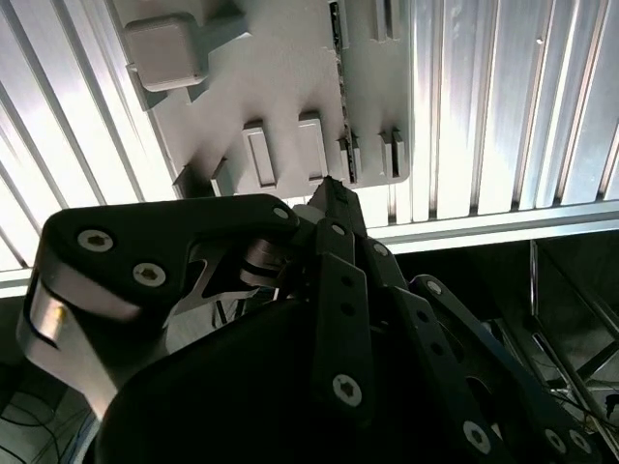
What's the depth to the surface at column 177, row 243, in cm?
Approx. 8.7 cm
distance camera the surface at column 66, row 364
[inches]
Approx. 3.2 in
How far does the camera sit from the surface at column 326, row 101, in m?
Approx. 0.311 m
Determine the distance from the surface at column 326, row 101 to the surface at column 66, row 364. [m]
Approx. 0.273 m
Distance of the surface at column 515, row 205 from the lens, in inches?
Approx. 14.7 in
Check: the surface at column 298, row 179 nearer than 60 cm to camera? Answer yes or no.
Yes
